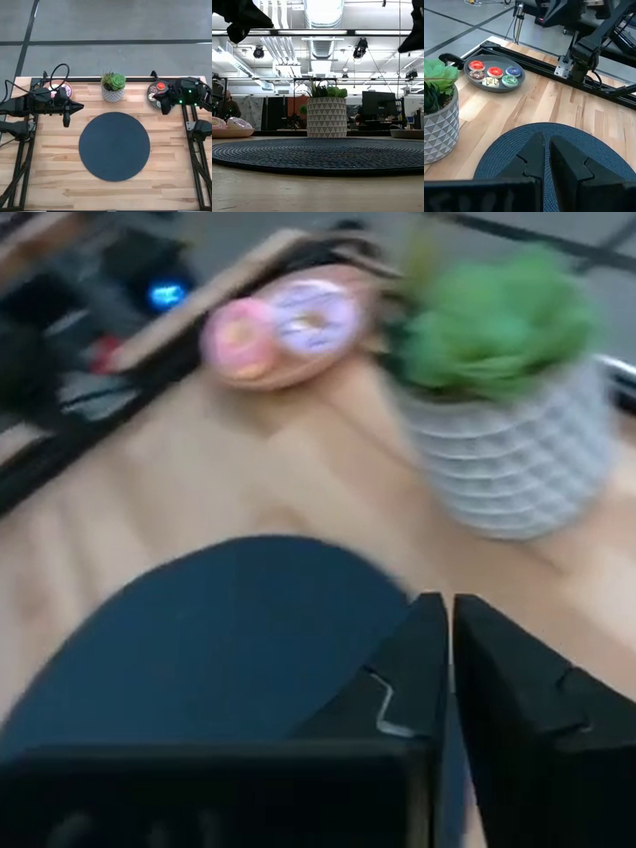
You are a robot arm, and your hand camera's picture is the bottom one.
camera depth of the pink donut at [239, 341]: 62.3cm
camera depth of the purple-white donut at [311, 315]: 58.6cm
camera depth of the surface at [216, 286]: 82.3cm
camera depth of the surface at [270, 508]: 51.2cm
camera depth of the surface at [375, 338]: 59.3cm
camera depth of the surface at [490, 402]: 28.5cm
